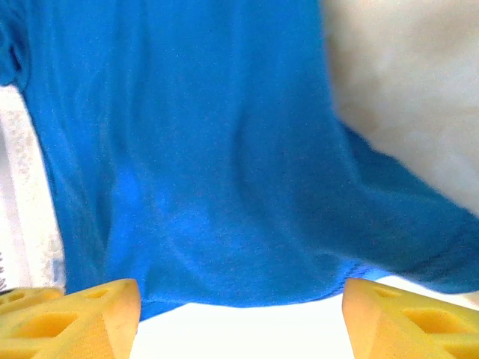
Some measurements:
Prompt: gap between jaw tips and the blue cloth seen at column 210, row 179?
[A] 9 centimetres [B] 6 centimetres
Response: A

